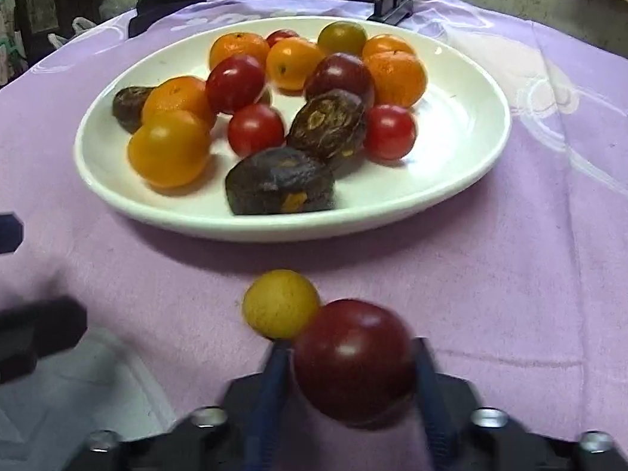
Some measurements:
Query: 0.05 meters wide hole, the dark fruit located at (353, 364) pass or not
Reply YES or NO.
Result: YES
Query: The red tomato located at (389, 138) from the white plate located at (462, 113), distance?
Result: Approximately 0.072 meters.
